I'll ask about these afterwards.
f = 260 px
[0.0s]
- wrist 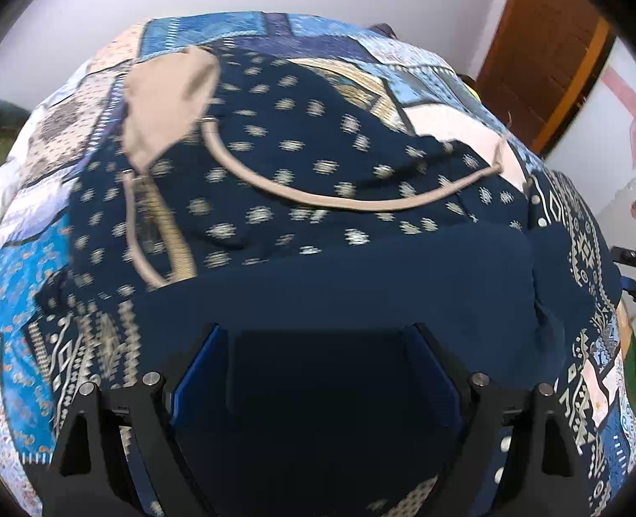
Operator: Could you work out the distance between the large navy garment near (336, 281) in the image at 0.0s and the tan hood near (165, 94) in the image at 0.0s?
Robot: roughly 7.4 inches
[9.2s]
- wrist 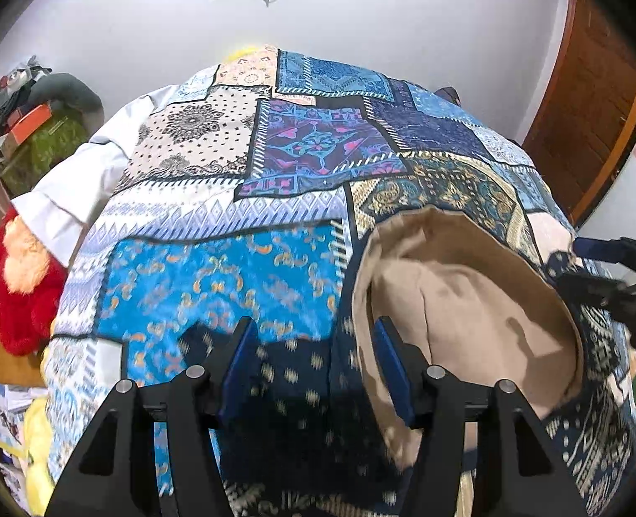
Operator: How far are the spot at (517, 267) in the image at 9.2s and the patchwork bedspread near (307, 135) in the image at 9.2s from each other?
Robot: roughly 14.3 inches
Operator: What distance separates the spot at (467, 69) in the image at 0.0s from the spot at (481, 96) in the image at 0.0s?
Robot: roughly 10.7 inches
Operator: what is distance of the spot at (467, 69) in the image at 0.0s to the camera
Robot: roughly 54.7 inches
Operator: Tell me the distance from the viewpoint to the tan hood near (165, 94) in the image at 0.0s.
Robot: roughly 5.6 inches
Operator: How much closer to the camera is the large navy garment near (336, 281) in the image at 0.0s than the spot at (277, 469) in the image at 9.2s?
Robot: 1.0 inches
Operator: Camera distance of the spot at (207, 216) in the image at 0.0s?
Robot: roughly 5.1 inches
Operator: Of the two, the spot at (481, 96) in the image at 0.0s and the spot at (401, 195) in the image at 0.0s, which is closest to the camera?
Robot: the spot at (401, 195) in the image at 0.0s
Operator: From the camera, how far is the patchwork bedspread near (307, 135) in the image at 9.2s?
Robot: roughly 15.5 inches
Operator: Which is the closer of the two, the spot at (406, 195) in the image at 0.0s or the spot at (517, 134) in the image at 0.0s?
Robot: the spot at (406, 195) in the image at 0.0s
